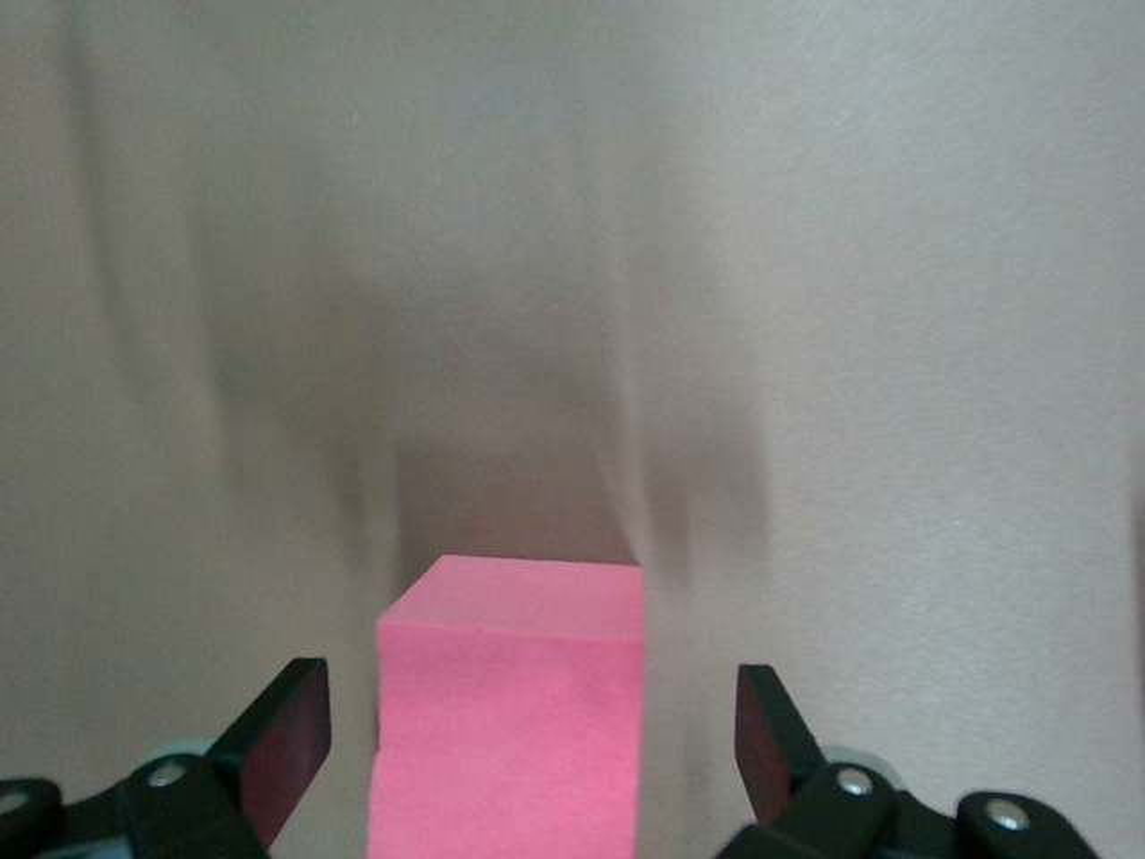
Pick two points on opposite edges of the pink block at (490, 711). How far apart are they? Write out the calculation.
Actual size: about 5.5 cm
Endpoints: (381, 706), (639, 718)
Apparent size = sqrt((639 - 381)^2 + (718 - 706)^2) = 258 px
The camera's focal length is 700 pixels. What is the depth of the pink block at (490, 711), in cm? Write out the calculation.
Distance = focal length * actual size / apparent size = 700 * 5.5 / 258 = 14.9 cm
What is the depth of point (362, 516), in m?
0.217
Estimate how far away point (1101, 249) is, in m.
0.172
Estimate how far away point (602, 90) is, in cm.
19.2
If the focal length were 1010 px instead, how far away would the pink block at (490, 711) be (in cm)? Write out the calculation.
Distance = focal length * actual size / apparent size = 1010 * 5.5 / 258 = 21.5 cm
